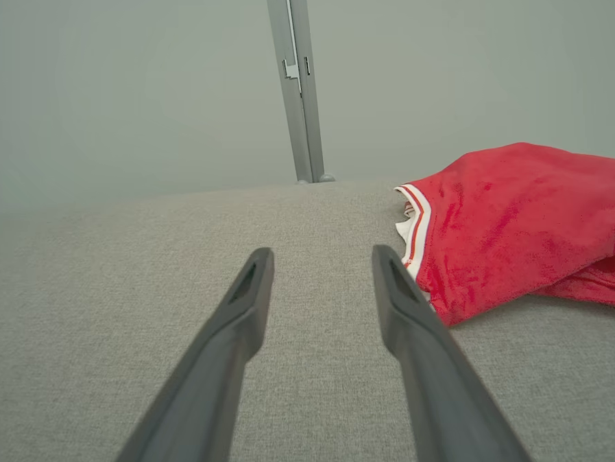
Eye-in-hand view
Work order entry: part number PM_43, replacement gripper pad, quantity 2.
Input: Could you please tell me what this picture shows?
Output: Two grey gripper fingers reach over a grey textured surface where a crumpled red cloth with a white striped edge lies, with a pale wall and a metal upright behind.
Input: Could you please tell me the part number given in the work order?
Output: PM_43
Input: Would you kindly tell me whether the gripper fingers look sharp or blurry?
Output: Somewhat blurry
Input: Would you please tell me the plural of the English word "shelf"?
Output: The plural of "shelf" is "shelves".
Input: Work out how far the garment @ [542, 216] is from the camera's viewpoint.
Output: 24.8 cm
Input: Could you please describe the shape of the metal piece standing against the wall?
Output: It is a long, narrow, straight upright strip.
